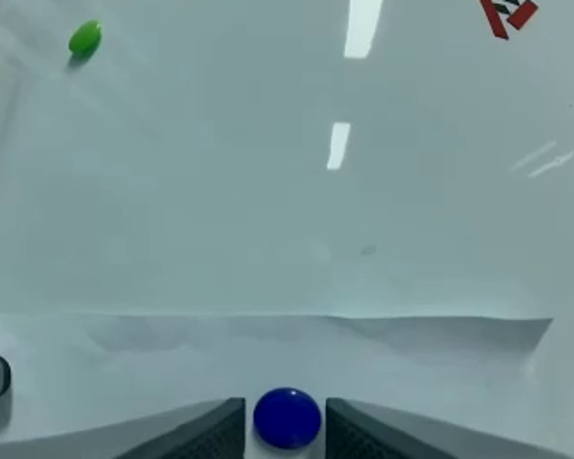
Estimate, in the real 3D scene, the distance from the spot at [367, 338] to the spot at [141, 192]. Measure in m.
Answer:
Straight line: 0.128 m.
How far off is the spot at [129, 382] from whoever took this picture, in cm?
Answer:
10.9 cm.
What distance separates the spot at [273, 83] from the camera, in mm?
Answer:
Maybe 128 mm.
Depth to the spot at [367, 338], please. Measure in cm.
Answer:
Estimated at 10.4 cm.
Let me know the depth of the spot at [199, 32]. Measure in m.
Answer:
It's about 0.140 m away.
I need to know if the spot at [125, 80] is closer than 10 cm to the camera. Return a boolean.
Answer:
false
